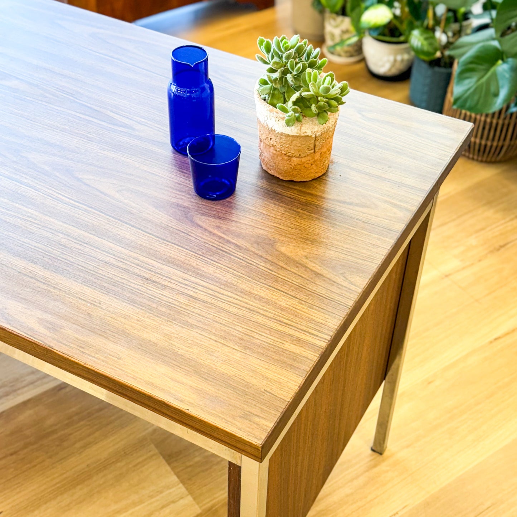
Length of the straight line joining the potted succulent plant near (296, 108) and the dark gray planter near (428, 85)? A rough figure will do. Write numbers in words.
five feet

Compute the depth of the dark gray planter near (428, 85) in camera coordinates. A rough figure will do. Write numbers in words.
ten feet

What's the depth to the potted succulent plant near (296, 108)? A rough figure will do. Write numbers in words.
five feet

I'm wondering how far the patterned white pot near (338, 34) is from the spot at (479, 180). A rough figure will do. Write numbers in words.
three feet

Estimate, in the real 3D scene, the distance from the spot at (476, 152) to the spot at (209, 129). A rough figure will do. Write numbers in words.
five feet

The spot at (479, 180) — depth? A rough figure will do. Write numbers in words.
nine feet

